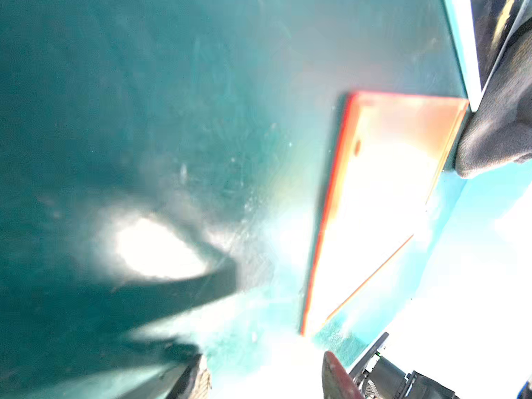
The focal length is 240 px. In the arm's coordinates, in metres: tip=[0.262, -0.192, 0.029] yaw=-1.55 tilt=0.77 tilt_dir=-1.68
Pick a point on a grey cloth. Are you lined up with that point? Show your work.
Grey cloth: at (507, 131)
Going straight down, the gripper lands at: (239, 324)
Gap right in the picture ≈ 0.351 m
Gap up in the picture ≈ 0.028 m
Picture right, in the arm's axes = (cos(yaw), sin(yaw)) = (cos(-1.55), sin(-1.55)) = (0.021, -1.000)
Picture up, in the arm's axes = (-sin(yaw), cos(yaw)) = (1.000, 0.021)
Move = gap right × picture right + gap up × picture up = 0.351 × (0.021, -1.000) + 0.028 × (1.000, 0.021) = (0.035, -0.350) m
Target = tip + move = (0.262, -0.192) + (0.035, -0.350) = (0.297, -0.542) m
Distance to move = √(0.035² + (-0.350)²) = 0.352 m
Lined up (within 0.02 m)? 0.352 ≥ 0.02, so no
